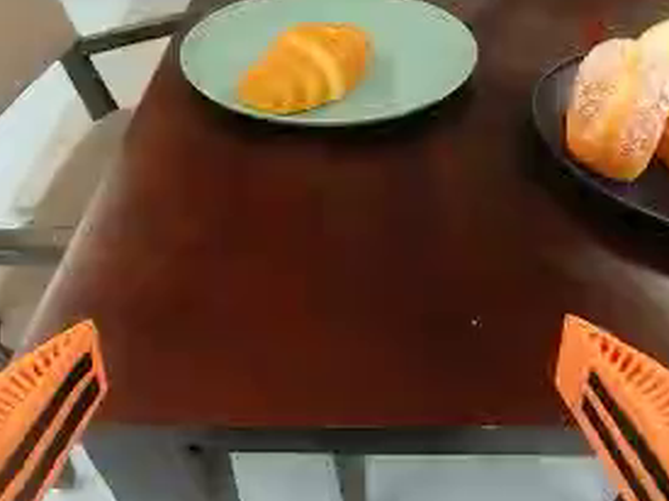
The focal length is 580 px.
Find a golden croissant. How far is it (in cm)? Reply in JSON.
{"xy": [307, 64], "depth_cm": 44.6}
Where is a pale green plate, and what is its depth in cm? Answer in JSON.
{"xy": [424, 54], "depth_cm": 51.2}
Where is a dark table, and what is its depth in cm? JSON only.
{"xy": [332, 210], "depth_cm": 37.5}
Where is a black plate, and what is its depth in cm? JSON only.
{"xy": [658, 195], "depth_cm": 37.5}
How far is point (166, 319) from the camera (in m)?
0.309
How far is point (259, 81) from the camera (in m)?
0.440
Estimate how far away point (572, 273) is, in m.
0.331
